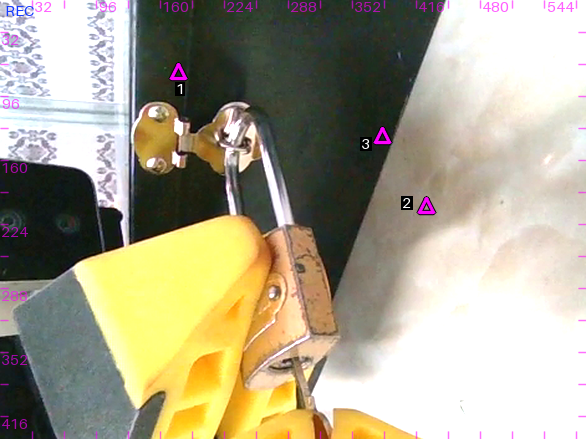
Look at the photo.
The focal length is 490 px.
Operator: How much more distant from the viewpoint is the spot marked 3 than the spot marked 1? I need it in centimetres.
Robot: 3.5
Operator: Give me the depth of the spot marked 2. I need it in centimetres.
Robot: 15.2
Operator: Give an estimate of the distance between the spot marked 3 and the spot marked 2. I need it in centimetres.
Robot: 3.0
